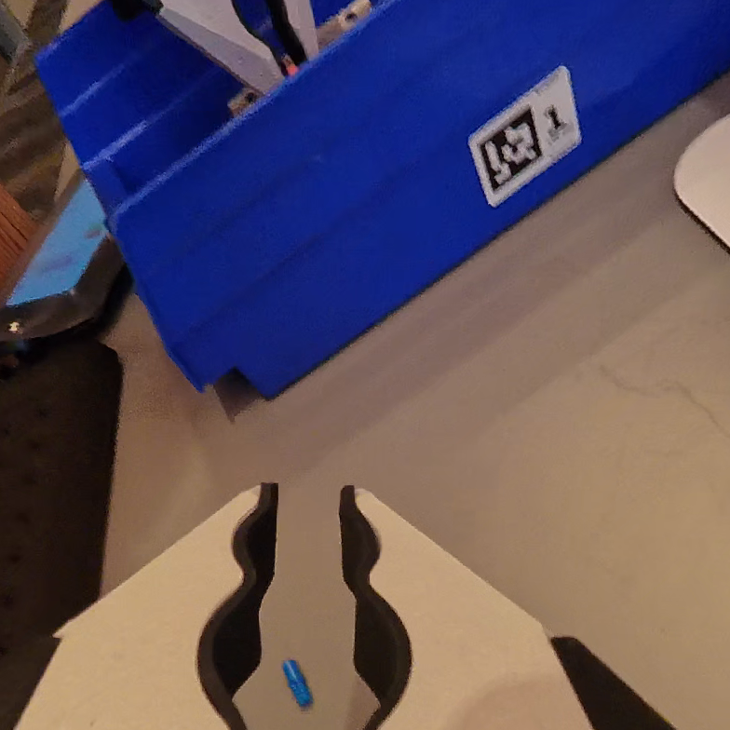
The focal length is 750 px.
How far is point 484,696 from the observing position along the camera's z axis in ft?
0.261

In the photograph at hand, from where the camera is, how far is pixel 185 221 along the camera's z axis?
262 millimetres

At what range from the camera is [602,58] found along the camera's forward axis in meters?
0.308

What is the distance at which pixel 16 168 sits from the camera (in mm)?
3138

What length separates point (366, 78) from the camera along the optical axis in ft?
0.875

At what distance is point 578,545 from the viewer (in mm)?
218
